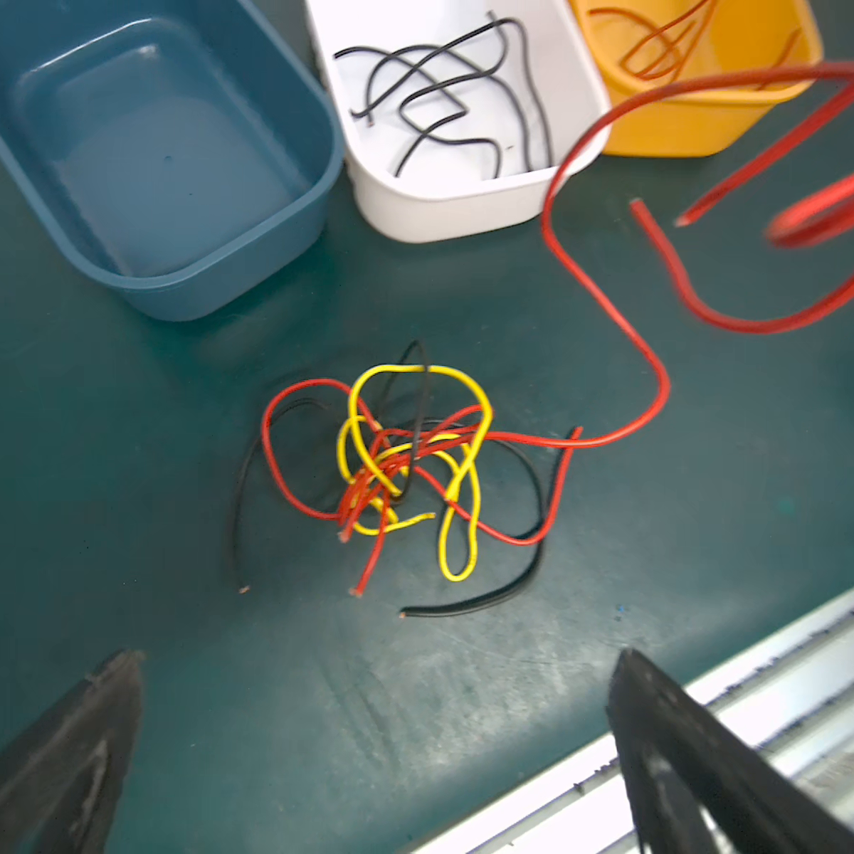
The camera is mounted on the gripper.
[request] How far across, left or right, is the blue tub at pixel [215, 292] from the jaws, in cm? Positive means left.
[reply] 8.6
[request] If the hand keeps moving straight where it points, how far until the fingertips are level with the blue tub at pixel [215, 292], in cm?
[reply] 21.5
